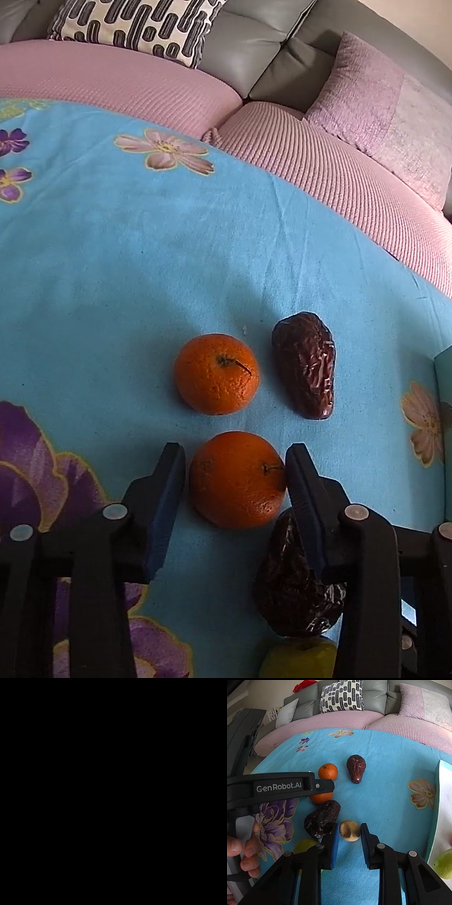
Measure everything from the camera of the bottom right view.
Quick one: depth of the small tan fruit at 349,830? 4.4in.
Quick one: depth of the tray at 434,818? 3.6in.
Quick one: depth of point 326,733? 13.4in.
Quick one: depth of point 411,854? 2.2in.
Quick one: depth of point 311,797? 6.0in.
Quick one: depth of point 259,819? 6.6in.
